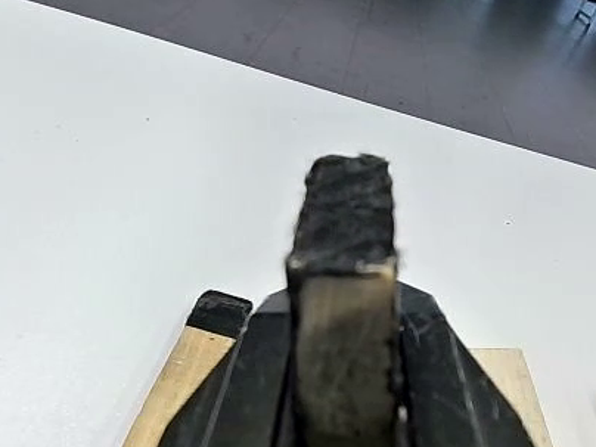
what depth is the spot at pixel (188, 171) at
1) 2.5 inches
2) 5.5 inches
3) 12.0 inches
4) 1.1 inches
3

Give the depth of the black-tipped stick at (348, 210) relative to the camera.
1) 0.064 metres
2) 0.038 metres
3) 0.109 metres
1

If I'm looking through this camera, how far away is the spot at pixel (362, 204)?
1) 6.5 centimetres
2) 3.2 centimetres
1

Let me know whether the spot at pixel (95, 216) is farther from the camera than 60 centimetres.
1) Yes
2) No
2

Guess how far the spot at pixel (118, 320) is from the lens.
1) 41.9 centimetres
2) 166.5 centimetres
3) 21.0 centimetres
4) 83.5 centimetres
3

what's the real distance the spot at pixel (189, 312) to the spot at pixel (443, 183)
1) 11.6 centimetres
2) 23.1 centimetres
2

